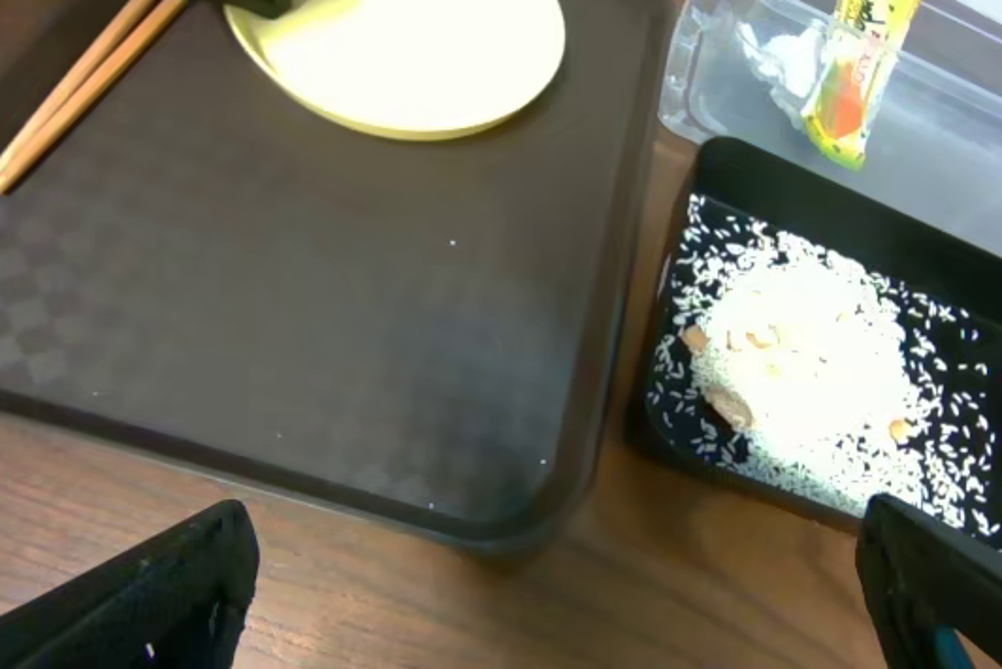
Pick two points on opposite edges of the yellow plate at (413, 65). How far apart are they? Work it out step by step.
True size ≈ 16.5 cm
Edge pixels: (260, 65), (558, 65)
Size in pixels = 558 − 260 = 298 px
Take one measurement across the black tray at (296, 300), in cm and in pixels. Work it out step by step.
True size ≈ 28.0 cm
Edge pixels: (24, 182), (625, 278)
Size in pixels = √((625 − 24)² + (278 − 182)²) = 609 px
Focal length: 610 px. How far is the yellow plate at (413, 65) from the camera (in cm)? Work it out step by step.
Depth = focal length × true size ÷ size in pixels = 610 × 16.5 ÷ 298 = 33.8 cm
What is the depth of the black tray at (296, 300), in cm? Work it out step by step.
Depth = focal length × true size ÷ size in pixels = 610 × 28.0 ÷ 609 = 28.0 cm
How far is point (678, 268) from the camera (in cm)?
34.1
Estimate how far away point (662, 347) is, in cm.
31.7
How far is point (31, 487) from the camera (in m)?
0.22
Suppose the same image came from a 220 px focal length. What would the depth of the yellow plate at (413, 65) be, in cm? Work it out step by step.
Depth = focal length × true size ÷ size in pixels = 220 × 16.5 ÷ 298 = 12.2 cm
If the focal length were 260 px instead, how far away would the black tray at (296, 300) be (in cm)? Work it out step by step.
Depth = focal length × true size ÷ size in pixels = 260 × 28.0 ÷ 609 = 12.0 cm
